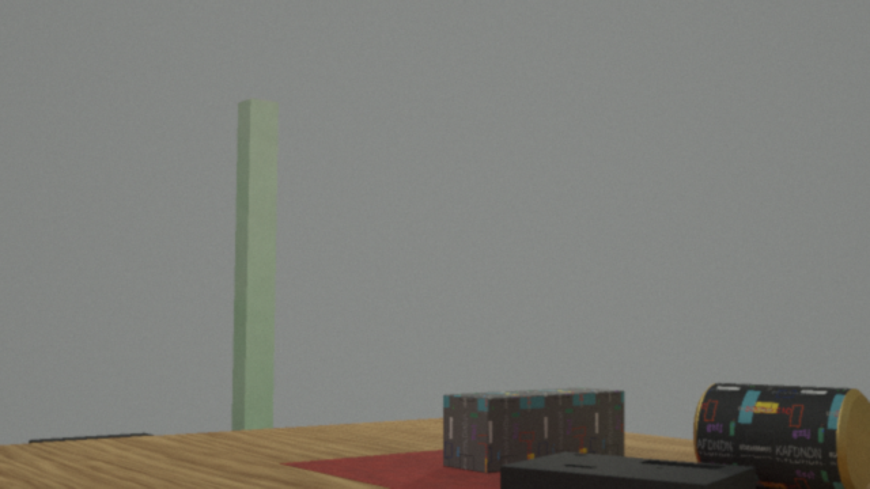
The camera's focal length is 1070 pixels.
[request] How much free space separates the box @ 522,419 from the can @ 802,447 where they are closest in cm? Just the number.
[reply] 12.8
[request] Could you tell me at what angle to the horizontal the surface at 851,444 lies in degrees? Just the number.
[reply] 90
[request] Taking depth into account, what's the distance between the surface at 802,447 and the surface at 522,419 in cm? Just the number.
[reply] 22.7
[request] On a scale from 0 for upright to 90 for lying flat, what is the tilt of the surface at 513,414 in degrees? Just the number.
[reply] 0
